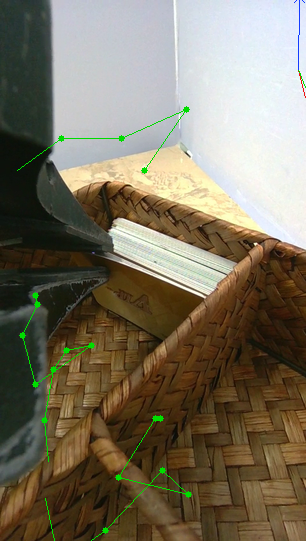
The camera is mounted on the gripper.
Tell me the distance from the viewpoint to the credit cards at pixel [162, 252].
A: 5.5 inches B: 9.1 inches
A: 5.5 inches

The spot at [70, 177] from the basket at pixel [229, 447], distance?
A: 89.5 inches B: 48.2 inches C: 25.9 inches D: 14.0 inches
D: 14.0 inches

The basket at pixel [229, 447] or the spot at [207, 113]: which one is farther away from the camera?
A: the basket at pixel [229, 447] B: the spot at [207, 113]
B: the spot at [207, 113]

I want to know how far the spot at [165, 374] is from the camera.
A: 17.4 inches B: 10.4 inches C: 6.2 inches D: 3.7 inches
D: 3.7 inches

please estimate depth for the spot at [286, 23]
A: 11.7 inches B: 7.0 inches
B: 7.0 inches

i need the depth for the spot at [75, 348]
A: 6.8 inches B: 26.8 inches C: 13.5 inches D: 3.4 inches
A: 6.8 inches

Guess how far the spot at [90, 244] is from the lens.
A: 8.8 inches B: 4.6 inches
B: 4.6 inches

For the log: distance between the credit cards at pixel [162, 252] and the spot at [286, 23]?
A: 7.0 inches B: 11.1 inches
A: 7.0 inches

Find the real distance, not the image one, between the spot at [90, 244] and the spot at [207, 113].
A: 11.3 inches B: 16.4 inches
A: 11.3 inches

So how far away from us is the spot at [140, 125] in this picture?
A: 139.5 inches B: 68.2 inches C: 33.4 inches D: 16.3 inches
D: 16.3 inches

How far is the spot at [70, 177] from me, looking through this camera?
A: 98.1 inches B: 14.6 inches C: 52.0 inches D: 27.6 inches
B: 14.6 inches

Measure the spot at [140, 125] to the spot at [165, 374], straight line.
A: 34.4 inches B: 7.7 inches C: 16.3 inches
C: 16.3 inches

